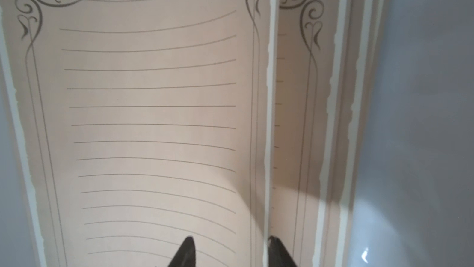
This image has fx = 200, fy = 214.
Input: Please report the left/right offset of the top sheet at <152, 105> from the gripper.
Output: Approximately 53 millimetres to the left.
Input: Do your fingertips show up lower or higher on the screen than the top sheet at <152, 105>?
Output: The fingertips are lower in the shot.
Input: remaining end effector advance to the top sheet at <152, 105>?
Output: Still 64 millimetres.
